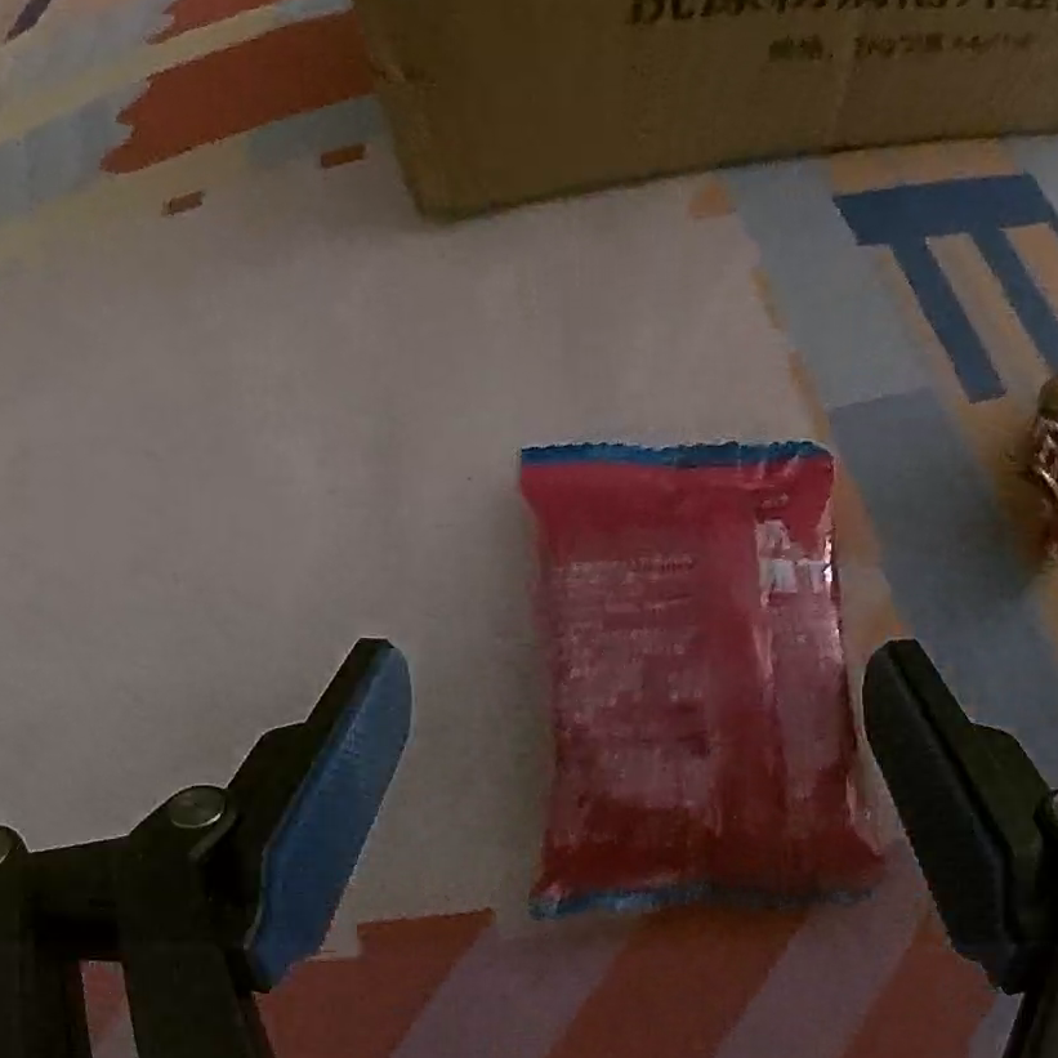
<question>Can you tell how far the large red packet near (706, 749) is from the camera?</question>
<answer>It's 112 mm away.</answer>
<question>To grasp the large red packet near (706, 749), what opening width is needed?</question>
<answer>46 mm</answer>
